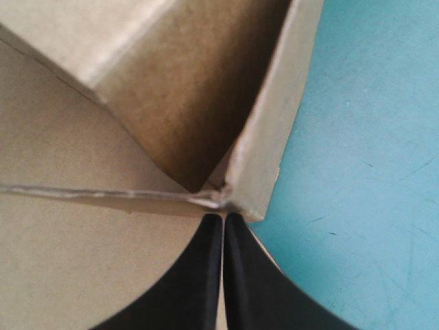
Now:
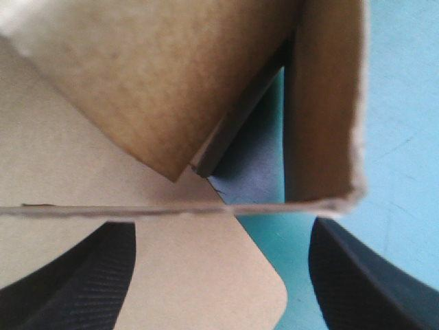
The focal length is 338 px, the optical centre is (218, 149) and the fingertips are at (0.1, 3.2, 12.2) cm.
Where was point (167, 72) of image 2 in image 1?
[200, 104]
